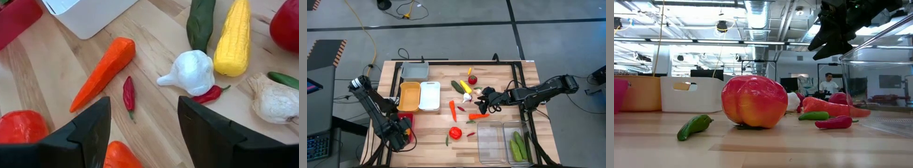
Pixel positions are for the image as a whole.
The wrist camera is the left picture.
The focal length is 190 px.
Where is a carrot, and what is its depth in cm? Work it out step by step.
Location: (104, 72)
Opposite edges: (78, 109), (130, 39)
Apparent size = √((130 - 78)² + (109 - 39)²) = 87 px
Actual size ≈ 13.7 cm
Distance = focal length × actual size / apparent size = 190 × 13.7 / 87 = 29.9 cm
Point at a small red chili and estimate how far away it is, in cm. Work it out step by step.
Location: (128, 93)
Opposite edges: (127, 77), (129, 114)
Apparent size = √((129 - 127)² + (114 - 77)²) = 37 px
Actual size ≈ 5.6 cm
Distance = focal length × actual size / apparent size = 190 × 5.6 / 37 = 28.8 cm
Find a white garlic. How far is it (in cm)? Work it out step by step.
Location: (190, 72)
Opposite edges: (174, 61), (206, 92)
Apparent size = √((206 - 174)² + (92 - 61)²) = 45 px
Actual size ≈ 5.2 cm
Distance = focal length × actual size / apparent size = 190 × 5.2 / 45 = 22.0 cm
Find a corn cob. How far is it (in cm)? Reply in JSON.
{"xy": [234, 36], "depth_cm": 23.2}
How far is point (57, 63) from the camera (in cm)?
36.7
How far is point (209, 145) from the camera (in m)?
0.072
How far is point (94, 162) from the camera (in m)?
0.072
